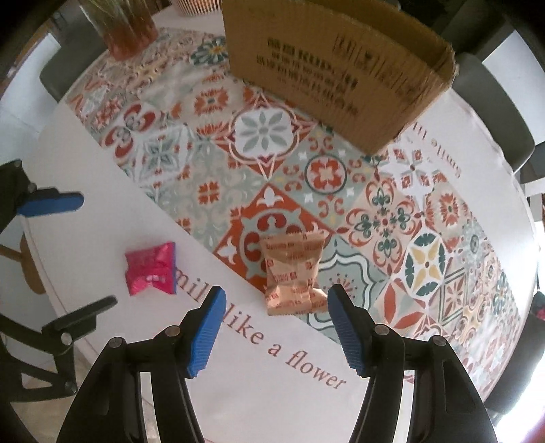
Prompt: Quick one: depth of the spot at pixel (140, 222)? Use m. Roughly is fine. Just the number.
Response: 0.22

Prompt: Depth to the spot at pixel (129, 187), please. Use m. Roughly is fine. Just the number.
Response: 0.23

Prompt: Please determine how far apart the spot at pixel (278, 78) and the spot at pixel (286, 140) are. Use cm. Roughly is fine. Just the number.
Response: 8

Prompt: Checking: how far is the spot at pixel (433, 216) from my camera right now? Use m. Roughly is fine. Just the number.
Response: 0.24

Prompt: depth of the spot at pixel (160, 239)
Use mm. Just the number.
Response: 223

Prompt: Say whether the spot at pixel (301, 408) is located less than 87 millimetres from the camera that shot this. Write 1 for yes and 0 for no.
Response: 0

